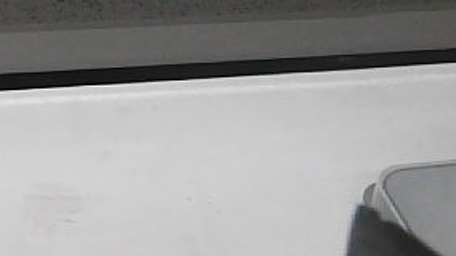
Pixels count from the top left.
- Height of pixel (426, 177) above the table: 1.4 inches.
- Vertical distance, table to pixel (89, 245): 0.0 inches.
